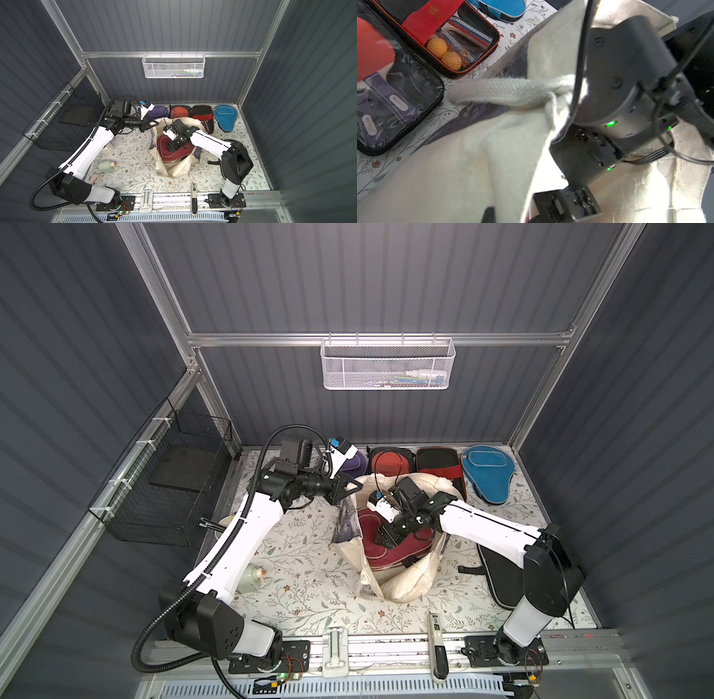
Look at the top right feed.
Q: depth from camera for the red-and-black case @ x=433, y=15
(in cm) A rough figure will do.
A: 43 cm
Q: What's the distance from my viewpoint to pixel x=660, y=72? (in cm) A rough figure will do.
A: 14 cm
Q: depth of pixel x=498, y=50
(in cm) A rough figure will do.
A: 52 cm
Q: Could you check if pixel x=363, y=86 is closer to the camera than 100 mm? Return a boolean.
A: False
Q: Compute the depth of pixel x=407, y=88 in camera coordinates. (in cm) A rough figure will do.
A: 36 cm
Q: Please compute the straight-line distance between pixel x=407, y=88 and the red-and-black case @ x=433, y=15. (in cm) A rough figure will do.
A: 17 cm
